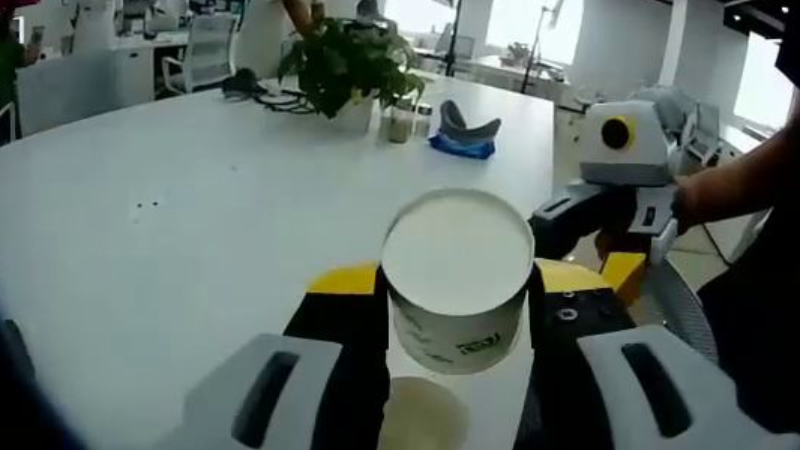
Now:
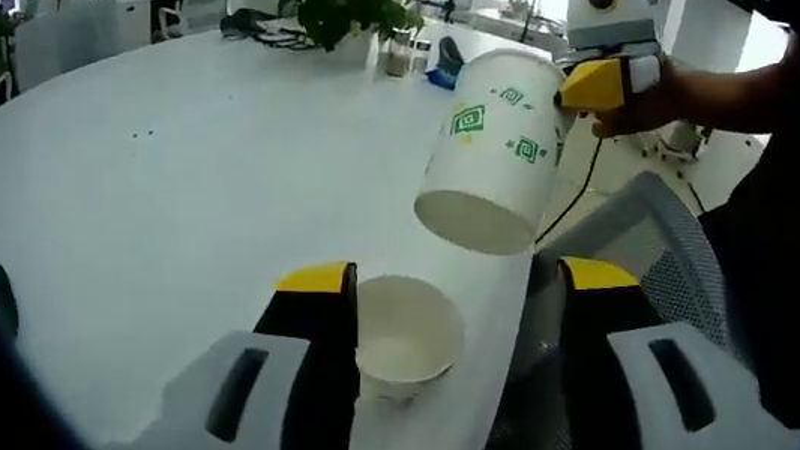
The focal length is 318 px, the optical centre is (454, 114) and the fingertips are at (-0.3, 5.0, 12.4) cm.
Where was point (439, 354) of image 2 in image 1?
[446, 447]
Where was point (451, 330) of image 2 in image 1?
[456, 424]
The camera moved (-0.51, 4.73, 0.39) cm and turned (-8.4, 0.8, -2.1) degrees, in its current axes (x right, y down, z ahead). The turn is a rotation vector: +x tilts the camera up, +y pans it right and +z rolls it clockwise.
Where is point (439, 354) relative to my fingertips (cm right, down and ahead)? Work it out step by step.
Same point in image 1: (446, 447)
Lens distortion: too large to triangulate
Estimated depth ~ 13.8 cm
Right of the camera ~ -0.8 cm
Down from the camera ~ 13.3 cm
From the fingertips = (right, down, depth) - fingertips = (-0.8, 13.3, 13.8) - (-0.3, 5.0, 12.4) = (-0.5, 8.3, 1.4) cm
Is that point where the fingertips would close? no
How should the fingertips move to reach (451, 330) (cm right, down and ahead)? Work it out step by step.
Same point in image 1: (456, 424)
Lens distortion: too large to triangulate
Estimated depth ~ 15.2 cm
Right of the camera ~ -0.2 cm
Down from the camera ~ 12.5 cm
From the fingertips = (right, down, depth) - fingertips = (-0.2, 12.5, 15.2) - (-0.3, 5.0, 12.4) = (0.1, 7.5, 2.8) cm
Is that point where the fingertips would close? no
